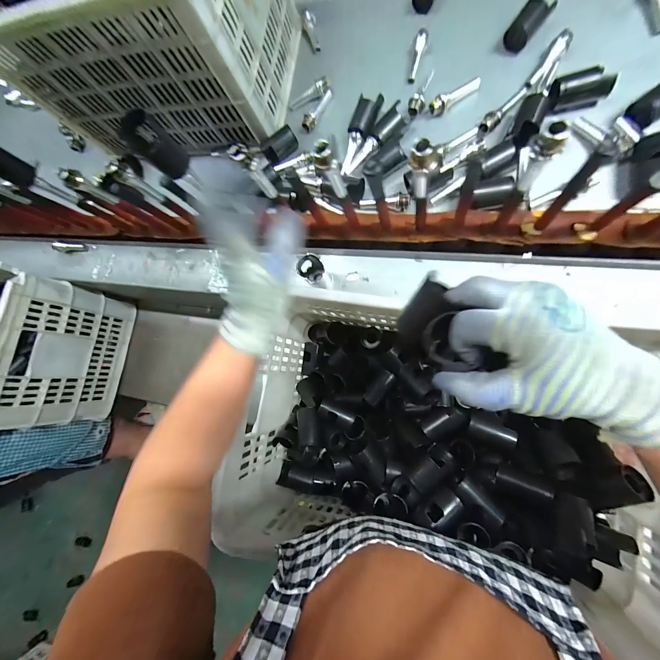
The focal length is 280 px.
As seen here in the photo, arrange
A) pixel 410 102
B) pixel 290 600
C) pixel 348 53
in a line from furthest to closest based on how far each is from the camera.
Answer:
pixel 348 53, pixel 410 102, pixel 290 600

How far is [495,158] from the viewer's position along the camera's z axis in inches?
15.97

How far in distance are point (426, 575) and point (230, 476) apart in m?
0.28

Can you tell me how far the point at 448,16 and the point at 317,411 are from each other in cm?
71.7

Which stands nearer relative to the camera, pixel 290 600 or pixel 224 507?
pixel 290 600

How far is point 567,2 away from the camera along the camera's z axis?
1.398 feet

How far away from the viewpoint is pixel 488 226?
403 millimetres

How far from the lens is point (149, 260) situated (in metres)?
0.60

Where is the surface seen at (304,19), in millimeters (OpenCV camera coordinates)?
(-49, -592, 535)

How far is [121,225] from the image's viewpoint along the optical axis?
586 millimetres

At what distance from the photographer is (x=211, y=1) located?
0.35 m

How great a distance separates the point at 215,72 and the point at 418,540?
0.63 meters

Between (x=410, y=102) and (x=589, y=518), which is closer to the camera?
(x=589, y=518)

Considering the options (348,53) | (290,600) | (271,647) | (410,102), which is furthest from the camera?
(348,53)

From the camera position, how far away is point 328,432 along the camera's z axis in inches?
19.21

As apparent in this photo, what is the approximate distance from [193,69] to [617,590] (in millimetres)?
905

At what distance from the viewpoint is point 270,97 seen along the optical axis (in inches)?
19.81

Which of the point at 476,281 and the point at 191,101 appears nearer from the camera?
the point at 476,281

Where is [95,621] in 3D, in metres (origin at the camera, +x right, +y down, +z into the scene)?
(-0.151, 0.187, 0.180)

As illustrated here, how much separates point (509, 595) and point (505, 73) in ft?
2.18

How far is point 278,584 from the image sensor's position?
20.7 cm

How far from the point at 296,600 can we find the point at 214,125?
669 millimetres

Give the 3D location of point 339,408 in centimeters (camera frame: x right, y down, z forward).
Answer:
(1.8, 14.9, 53.8)
